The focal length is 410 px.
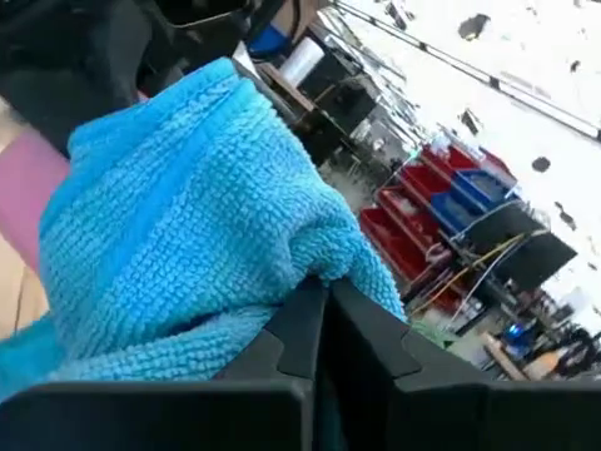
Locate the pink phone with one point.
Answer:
(16, 188)

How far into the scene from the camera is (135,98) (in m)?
0.14

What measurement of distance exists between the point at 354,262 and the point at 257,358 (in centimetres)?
4.1

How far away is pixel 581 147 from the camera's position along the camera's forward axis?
3516 millimetres

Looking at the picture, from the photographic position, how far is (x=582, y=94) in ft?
11.18

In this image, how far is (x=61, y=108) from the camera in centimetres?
13.9

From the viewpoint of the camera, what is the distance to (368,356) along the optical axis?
6.9 cm

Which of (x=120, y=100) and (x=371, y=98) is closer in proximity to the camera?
(x=120, y=100)

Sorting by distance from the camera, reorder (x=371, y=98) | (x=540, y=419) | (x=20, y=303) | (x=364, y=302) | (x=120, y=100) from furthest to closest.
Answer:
(x=371, y=98), (x=20, y=303), (x=120, y=100), (x=364, y=302), (x=540, y=419)

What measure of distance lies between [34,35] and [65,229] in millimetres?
85

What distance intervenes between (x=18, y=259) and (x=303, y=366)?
361 mm

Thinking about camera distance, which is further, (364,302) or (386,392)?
(364,302)

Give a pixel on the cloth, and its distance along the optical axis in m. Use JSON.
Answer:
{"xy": [179, 238], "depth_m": 0.094}

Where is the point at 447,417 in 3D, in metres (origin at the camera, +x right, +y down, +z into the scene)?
(0.016, 0.020, 0.043)

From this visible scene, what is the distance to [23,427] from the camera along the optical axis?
0.112 ft

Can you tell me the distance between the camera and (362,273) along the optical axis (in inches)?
3.80

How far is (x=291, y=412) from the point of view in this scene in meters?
0.03

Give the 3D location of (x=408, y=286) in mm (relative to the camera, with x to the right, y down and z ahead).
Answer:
(1072, 603, 4060)

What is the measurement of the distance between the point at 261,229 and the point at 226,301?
0.02m
